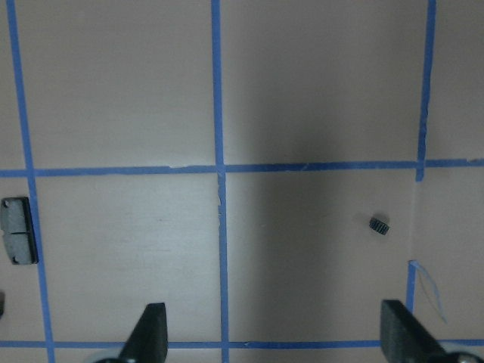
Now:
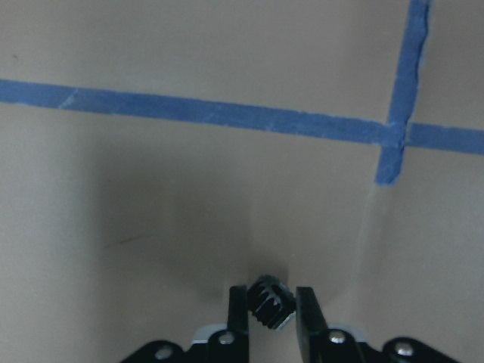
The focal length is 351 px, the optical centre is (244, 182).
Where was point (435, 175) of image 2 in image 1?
[437, 178]
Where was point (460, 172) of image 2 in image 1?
[447, 175]
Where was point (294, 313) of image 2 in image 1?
on the gripper
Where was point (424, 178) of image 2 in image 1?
[433, 179]
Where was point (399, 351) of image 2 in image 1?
on the gripper
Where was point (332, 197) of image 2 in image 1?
[398, 189]
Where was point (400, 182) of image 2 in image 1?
[424, 181]
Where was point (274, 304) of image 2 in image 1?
on the gripper
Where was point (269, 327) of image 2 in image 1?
on the gripper
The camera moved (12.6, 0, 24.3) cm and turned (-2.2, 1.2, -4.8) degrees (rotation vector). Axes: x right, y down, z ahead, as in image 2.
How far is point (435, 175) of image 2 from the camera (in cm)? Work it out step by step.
Same point in image 1: (437, 178)
Lens distortion: small
Corrected for the turn = (437, 178) rotated by (2.2, -1.2, 4.8) degrees = (428, 180)
Shift in x = 428 − 435 = -7 px, too small to triangulate
Estimated depth ≈ 14.9 cm
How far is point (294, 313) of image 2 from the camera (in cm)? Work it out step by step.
Same point in image 1: it moves with the camera, so can't triangulate
Estimated depth ≈ 14.8 cm
